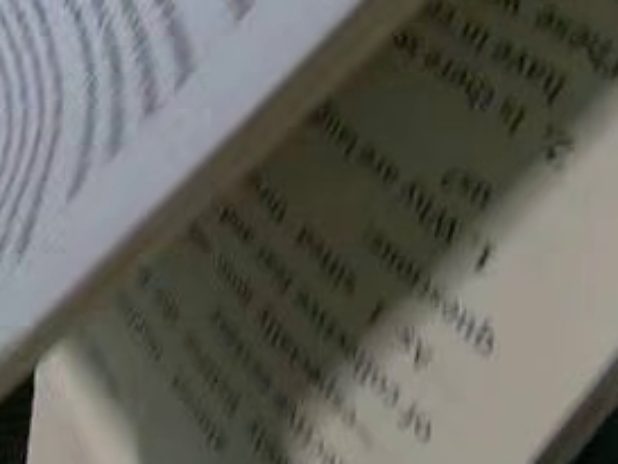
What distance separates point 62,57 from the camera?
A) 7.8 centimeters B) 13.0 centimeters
B)
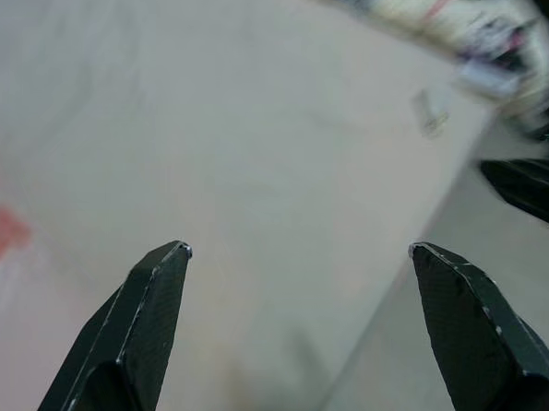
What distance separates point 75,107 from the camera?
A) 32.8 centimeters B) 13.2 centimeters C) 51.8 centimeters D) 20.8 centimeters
C)
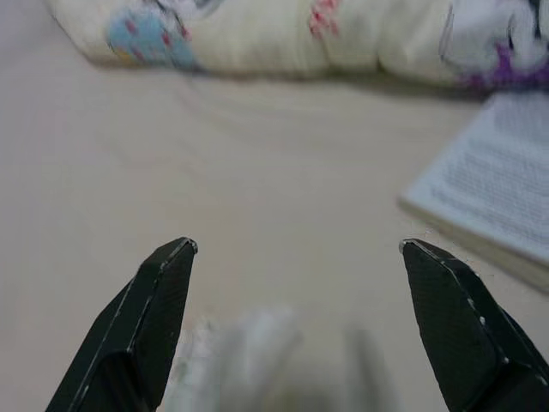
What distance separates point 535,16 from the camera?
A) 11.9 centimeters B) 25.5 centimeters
B)
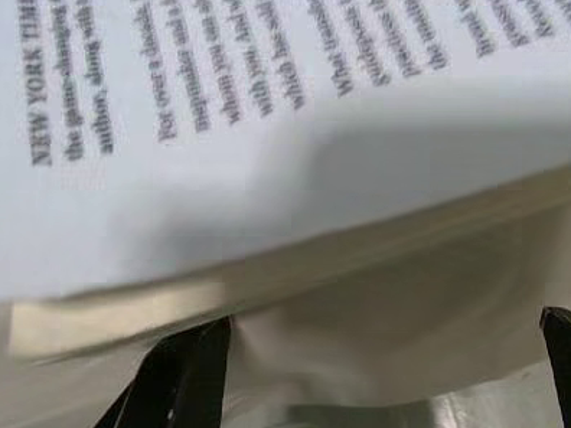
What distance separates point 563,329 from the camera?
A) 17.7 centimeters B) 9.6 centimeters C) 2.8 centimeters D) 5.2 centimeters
B)
